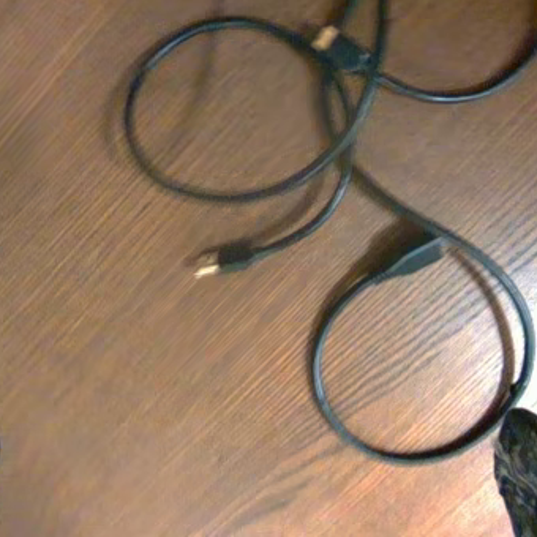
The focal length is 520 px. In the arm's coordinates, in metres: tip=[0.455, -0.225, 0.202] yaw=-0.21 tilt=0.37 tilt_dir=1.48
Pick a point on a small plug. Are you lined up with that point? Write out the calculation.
Small plug: pixel (229, 259)
Spot straight below the gripper: (269, 288)
Gap right in the image ≈ -0.023 m
Gap up in the image ≈ 0.018 m
Image right, in the arm's axes = (cos(yaw), sin(yaw)) = (cos(-0.21), sin(-0.21)) = (0.978, -0.208)
Image up, in the arm's axes = (-sin(yaw), cos(yaw)) = (0.208, 0.978)
Move = gap right × image right + gap up × image up = -0.023 × (0.978, -0.208) + 0.018 × (0.208, 0.978) = (-0.019, 0.022) m
Target = tip + move = (0.455, -0.225) + (-0.019, 0.022) = (0.436, -0.203) m
Length of the move = √((-0.019)² + 0.022²) = 0.029 m
Lined up (within 0.02 m)? 0.029 ≥ 0.02, so no
